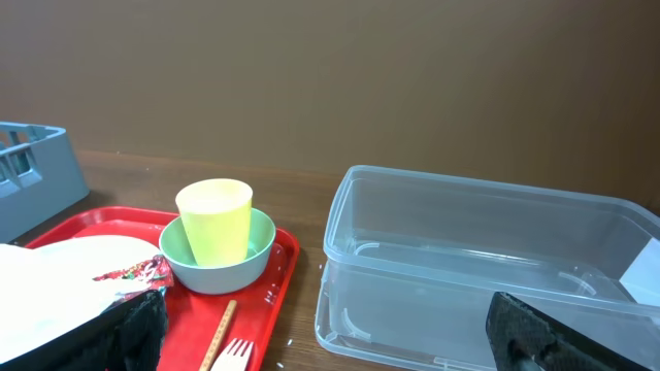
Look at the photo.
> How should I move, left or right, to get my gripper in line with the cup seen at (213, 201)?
Aligning the TCP with the cup seen at (213, 201) requires a shift to the left.
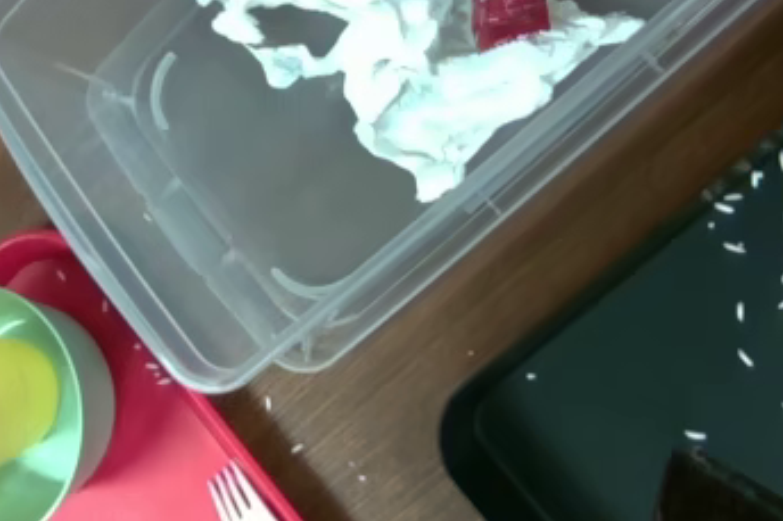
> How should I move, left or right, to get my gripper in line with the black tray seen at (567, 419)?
Aligning the TCP with the black tray seen at (567, 419) requires a shift to the right.
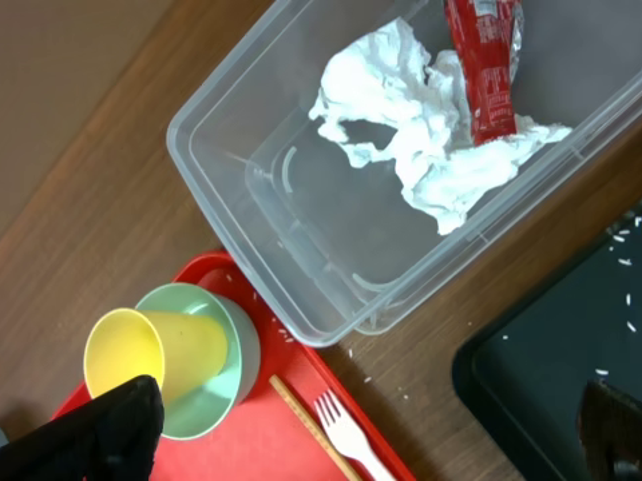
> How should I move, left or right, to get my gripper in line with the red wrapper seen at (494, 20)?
Aligning the TCP with the red wrapper seen at (494, 20) requires a shift to the right.
